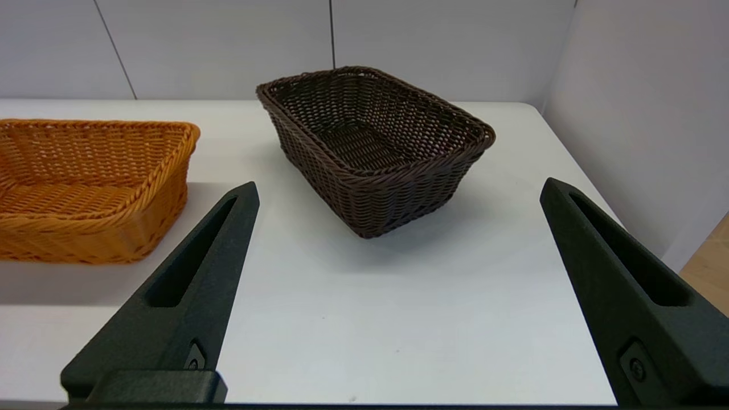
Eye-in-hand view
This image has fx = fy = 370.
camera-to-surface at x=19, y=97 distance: 71.0 cm
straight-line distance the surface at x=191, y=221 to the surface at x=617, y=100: 54.4 cm
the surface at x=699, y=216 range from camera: 35.1 cm
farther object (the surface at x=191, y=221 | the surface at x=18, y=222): The surface at x=191, y=221
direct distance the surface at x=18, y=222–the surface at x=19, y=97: 60.5 cm
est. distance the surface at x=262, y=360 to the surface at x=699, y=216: 42.0 cm
